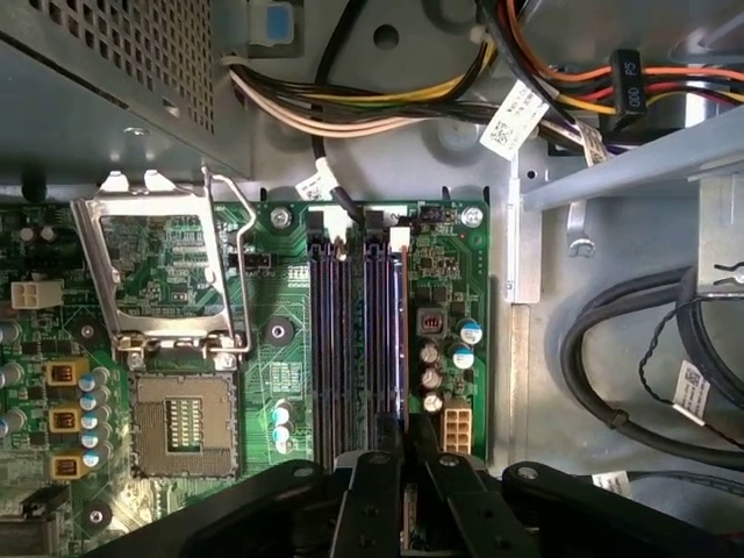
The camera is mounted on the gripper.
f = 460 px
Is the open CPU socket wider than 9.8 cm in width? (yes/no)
no
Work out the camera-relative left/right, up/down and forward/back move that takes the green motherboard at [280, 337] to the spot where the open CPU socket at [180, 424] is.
left by 4.0 cm, then down by 3.5 cm, then forward by 0.3 cm
